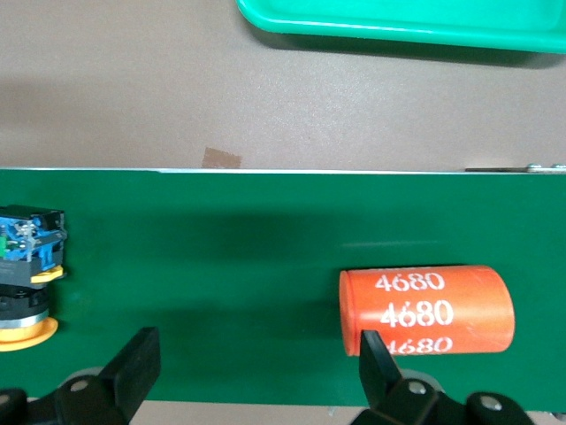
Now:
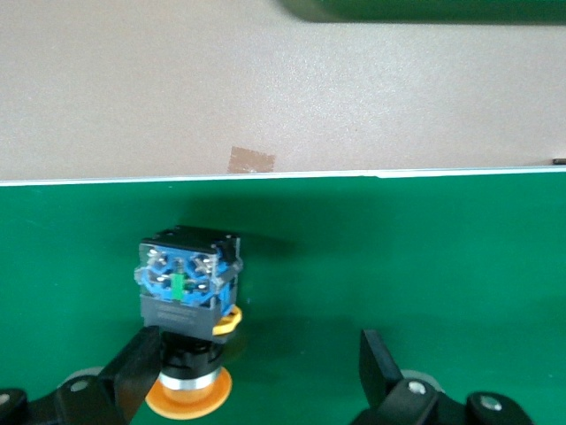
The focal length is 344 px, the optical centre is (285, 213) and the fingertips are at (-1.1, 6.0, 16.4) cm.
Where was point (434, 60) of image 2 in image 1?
[372, 84]
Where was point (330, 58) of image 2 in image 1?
[289, 79]
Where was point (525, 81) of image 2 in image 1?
[444, 106]
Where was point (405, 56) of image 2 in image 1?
[349, 80]
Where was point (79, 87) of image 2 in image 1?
[77, 91]
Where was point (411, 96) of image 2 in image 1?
[354, 113]
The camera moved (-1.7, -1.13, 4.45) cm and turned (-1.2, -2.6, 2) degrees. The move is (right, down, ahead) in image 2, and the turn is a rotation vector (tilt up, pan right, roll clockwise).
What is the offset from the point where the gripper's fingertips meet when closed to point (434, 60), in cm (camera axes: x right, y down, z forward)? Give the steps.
Match in image 1: (372, 84)
Lens distortion: small
Without the rotation = (372, 84) rotated by (1.2, 2.6, -2) degrees = (385, 71)
Shift in x = 385 − 434 = -49 px
Pixels from centre = 385 − 285 = 100 px
Depth = (focal length × move right − pixels from centre × move ahead) ÷ shift = (344 × (-1.7) − 100 × 4.45) ÷ (-49) = (-584.8 − 445) ÷ (-49) = -1029.8 ÷ (-49) = 21.0 cm
Right of the camera ≈ 9.2 cm
Down from the camera ≈ -9.5 cm
From the fingertips = (right, down, depth) − fingertips = (9.2, -9.5, 21.0) − (-1.1, 6.0, 16.4) = (10.3, -15.5, 4.6) cm
Is that point where the fingertips would close? no
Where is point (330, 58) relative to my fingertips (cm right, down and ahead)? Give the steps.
Match in image 1: (289, 79)
Lens distortion: small
Without the rotation = (289, 79) rotated by (1.2, 2.6, -2) degrees = (300, 70)
Shift in x = 300 − 330 = -30 px
Pixels from centre = 300 − 285 = 15 px
Depth = (focal length × move right − pixels from centre × move ahead) ÷ shift = (344 × (-1.7) − 15 × 4.45) ÷ (-30) = (-584.8 − 66.75) ÷ (-30) = -651.55 ÷ (-30) = 21.7 cm
Right of the camera = (x − centre x) × depth ÷ focal length = (330 − 285) × 21.7 ÷ 344 = 2.8 cm
Down from the camera = (y − centre y) × depth ÷ focal length = (58 − 213) × 21.7 ÷ 344 = -9.8 cm
From the fingertips = (right, down, depth) − fingertips = (2.8, -9.8, 21.7) − (-1.1, 6.0, 16.4) = (3.9, -15.8, 5.3) cm
Is that point where the fingertips would close? no
